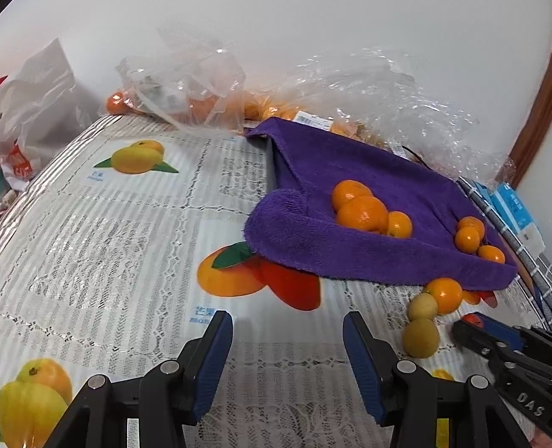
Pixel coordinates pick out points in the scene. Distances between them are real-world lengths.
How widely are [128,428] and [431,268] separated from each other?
0.23m

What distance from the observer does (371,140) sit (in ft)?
1.30

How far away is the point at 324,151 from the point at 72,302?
314mm

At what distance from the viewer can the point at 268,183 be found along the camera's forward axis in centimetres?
22.3

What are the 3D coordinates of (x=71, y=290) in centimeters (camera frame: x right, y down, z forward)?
(-12.4, 3.6, 11.6)

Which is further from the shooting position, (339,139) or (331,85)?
(331,85)

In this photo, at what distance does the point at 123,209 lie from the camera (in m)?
0.18

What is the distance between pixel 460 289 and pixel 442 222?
0.503 ft

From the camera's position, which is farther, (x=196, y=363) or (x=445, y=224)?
(x=445, y=224)

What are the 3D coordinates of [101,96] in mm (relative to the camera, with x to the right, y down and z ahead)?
(-352, -269, 391)

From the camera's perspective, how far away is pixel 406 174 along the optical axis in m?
0.36

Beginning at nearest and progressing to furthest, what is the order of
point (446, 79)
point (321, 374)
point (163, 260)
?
point (321, 374) < point (163, 260) < point (446, 79)

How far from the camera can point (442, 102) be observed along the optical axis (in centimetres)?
45.0

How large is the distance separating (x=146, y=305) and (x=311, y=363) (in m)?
0.10

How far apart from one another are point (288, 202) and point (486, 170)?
64.9 centimetres

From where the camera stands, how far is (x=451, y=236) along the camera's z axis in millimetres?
279

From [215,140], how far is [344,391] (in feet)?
0.95

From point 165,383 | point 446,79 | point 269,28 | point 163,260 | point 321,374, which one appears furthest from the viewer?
point 446,79

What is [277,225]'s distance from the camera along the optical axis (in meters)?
0.16

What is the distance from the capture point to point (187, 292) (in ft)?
0.47

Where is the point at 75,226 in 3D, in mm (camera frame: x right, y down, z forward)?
(-150, -3, 152)

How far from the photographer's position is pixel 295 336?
0.14 meters
